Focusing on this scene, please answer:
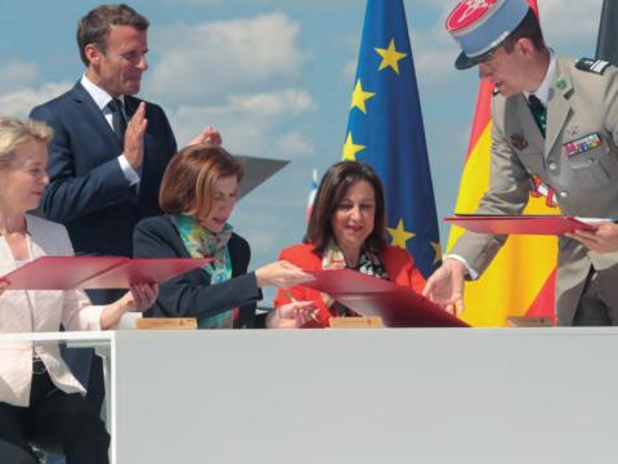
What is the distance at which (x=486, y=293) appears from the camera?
45.8ft

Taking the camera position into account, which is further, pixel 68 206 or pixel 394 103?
pixel 394 103

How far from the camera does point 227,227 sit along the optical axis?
779 cm

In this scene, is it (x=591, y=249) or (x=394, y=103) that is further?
(x=394, y=103)

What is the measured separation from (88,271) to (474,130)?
8861mm

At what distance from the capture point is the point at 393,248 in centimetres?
802

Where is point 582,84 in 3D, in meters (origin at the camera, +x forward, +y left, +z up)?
(7.38, -0.85, 0.46)

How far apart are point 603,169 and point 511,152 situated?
1.99 feet

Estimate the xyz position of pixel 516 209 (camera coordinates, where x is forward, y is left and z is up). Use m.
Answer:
(7.93, -0.69, 0.08)

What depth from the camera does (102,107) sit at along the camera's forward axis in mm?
8767

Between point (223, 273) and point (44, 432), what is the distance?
89 cm

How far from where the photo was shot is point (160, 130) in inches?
354

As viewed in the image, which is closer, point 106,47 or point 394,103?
point 106,47

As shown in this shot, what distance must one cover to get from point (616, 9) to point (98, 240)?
680 cm

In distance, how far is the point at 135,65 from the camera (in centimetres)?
877

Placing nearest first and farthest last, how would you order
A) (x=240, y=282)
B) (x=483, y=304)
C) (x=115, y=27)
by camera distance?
1. (x=240, y=282)
2. (x=115, y=27)
3. (x=483, y=304)

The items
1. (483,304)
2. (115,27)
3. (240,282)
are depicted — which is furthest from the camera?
(483,304)

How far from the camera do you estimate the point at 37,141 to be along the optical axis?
718 cm

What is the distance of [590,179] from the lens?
7.37 m

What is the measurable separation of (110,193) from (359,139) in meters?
6.28

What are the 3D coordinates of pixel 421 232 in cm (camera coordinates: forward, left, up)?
(1405, -67, 0)

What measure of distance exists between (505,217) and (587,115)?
3.69 feet

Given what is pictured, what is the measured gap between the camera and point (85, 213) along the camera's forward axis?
8261 millimetres
